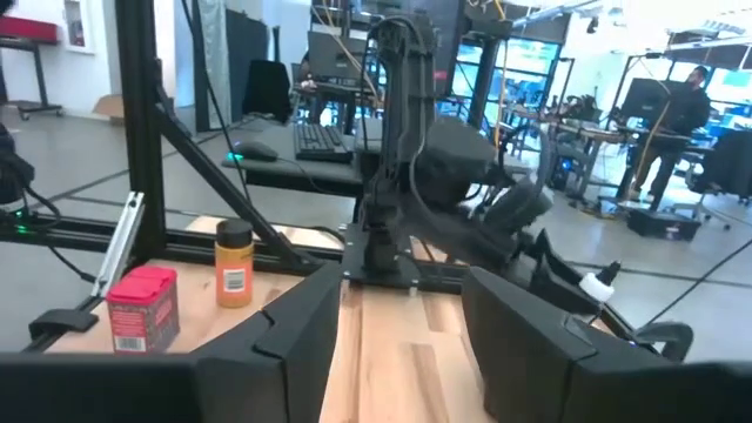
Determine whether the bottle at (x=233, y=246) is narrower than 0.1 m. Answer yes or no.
Yes.
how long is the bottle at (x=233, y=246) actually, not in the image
About 11.7 cm.
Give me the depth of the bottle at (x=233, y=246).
About 47.9 cm.
